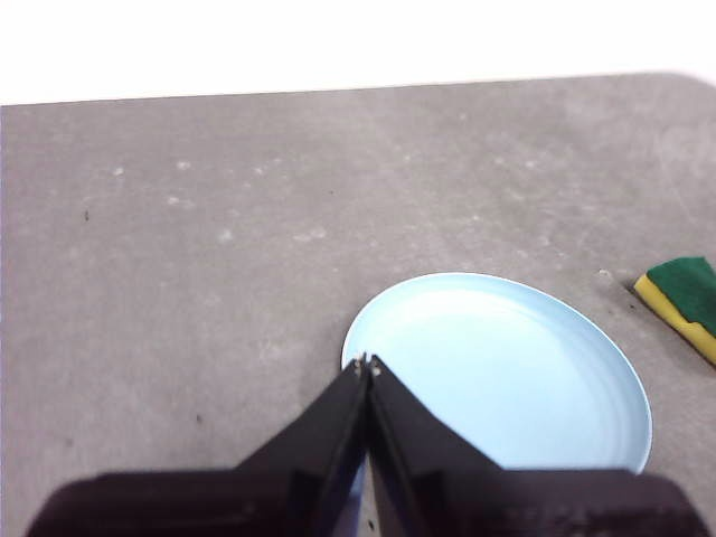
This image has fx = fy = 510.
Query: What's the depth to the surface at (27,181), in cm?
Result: 50.7
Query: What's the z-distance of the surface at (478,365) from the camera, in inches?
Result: 14.5
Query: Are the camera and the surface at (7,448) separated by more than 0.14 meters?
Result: Yes
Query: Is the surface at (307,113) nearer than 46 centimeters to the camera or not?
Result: No
